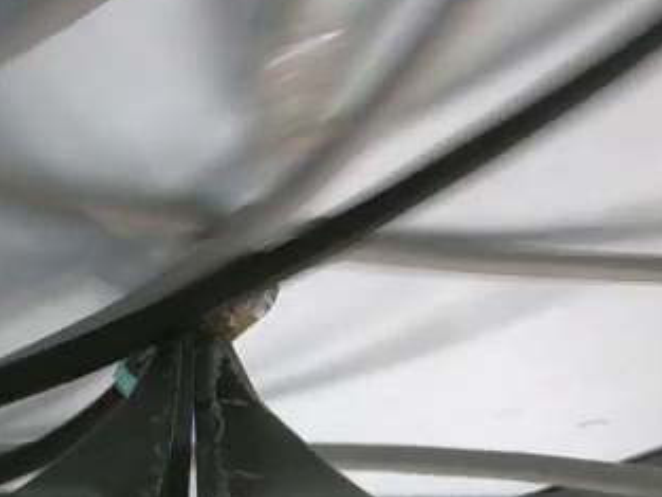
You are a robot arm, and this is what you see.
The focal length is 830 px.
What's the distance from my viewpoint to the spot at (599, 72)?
about 5.8 inches
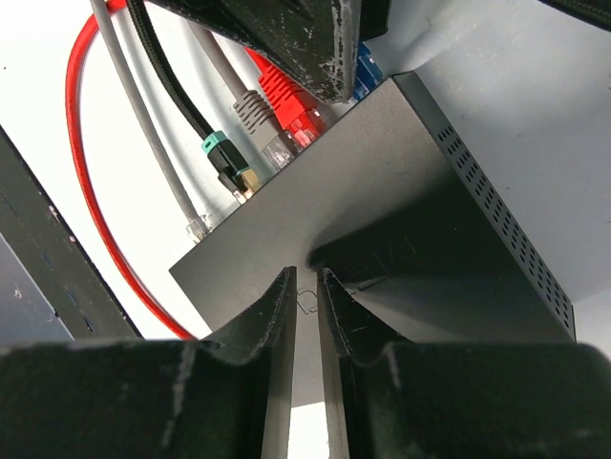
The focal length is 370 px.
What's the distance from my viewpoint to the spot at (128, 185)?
about 9.4 inches
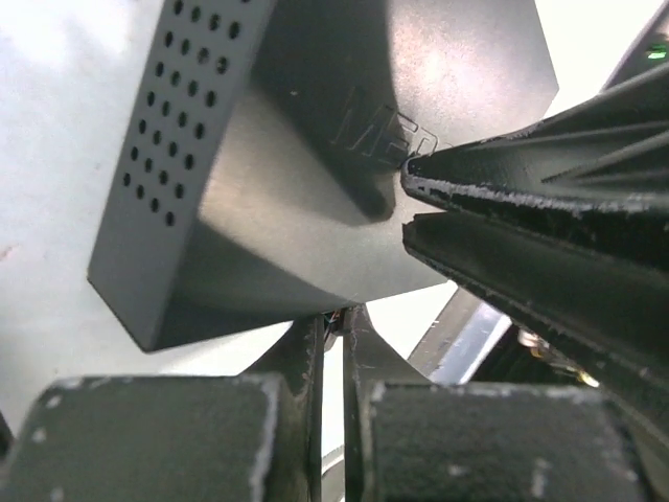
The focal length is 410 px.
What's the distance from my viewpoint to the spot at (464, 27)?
about 3.5 inches
